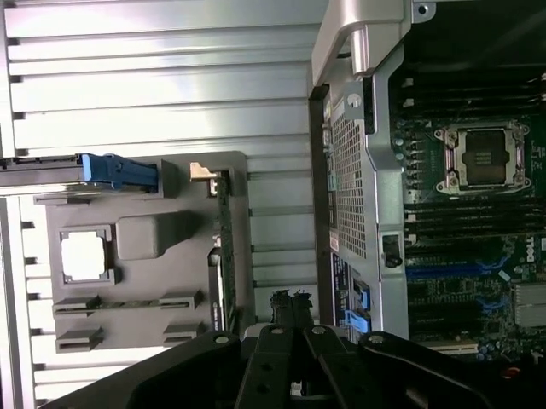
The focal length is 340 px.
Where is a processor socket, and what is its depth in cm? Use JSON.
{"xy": [478, 157], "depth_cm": 34.9}
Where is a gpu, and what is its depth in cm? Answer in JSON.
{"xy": [223, 247], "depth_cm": 29.4}
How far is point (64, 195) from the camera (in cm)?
31.6
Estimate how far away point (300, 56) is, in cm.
36.2
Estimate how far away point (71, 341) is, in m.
0.341
